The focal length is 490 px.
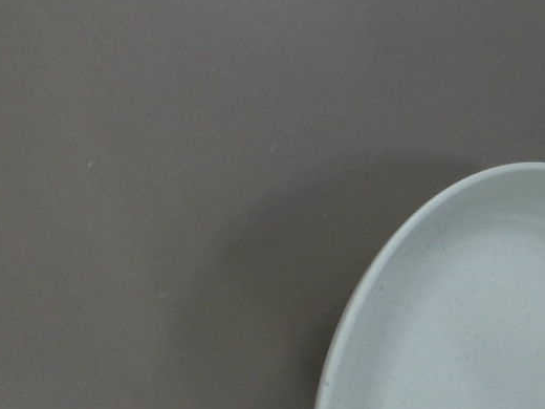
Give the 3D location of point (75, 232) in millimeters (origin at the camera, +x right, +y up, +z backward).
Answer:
(-68, -10, -170)

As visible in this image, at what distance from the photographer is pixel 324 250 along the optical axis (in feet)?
0.630

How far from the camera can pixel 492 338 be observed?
7.70 inches

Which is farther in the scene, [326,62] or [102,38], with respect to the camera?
[326,62]

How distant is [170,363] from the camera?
173 millimetres

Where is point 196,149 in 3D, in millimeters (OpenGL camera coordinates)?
(-28, 21, -183)

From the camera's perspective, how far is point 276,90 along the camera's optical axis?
193mm

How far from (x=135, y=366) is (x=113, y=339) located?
1.2cm

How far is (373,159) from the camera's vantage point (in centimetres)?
20.1

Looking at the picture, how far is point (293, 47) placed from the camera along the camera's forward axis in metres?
0.197

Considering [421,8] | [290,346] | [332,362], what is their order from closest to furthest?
1. [332,362]
2. [290,346]
3. [421,8]

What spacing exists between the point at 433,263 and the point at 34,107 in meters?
0.156

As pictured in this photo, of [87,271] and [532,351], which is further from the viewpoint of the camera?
[532,351]

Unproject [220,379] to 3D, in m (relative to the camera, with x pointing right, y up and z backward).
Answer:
(-0.019, -0.063, -0.177)

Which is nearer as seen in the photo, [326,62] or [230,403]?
[230,403]

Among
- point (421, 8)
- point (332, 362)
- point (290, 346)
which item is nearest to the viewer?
point (332, 362)

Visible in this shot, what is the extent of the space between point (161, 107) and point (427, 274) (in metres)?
0.118

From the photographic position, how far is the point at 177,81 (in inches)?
7.22

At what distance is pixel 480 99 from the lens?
21.7 centimetres

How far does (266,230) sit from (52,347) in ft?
0.275

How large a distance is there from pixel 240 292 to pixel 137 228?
0.145 feet

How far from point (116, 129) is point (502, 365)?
0.579ft

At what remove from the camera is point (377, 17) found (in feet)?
0.683
